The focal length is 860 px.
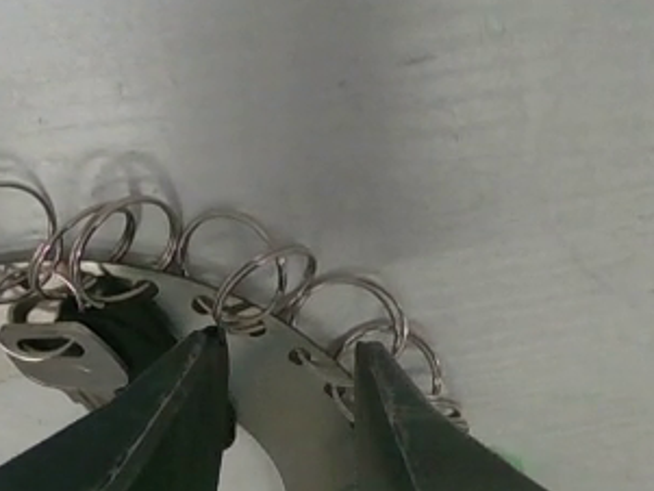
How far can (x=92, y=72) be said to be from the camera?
0.149 m

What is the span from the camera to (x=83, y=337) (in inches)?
6.36

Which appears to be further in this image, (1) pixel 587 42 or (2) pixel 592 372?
(2) pixel 592 372

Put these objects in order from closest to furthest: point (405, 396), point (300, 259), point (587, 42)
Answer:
point (405, 396)
point (587, 42)
point (300, 259)

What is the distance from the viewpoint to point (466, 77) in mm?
152

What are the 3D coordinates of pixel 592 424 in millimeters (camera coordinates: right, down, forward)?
(61, 41, 195)

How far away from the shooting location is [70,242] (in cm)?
16.5

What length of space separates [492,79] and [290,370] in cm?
7.2

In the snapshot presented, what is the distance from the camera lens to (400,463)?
8.9 centimetres

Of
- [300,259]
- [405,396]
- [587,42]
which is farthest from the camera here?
[300,259]

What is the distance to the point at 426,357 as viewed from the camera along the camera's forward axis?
182 mm

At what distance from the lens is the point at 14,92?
150mm

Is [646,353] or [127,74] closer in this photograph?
[127,74]

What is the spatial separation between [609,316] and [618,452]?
0.040 meters

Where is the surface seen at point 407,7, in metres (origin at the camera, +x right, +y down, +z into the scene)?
(0.014, -0.040, 0.145)

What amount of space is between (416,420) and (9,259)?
0.099 metres

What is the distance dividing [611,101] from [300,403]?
3.45 inches

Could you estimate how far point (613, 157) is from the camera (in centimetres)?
16.0

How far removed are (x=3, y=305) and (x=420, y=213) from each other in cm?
8.3

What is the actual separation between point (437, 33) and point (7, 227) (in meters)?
0.088

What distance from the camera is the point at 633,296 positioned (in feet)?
0.580

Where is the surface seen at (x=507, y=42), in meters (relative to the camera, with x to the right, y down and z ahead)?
(0.031, -0.035, 0.149)

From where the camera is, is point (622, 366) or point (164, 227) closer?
point (164, 227)
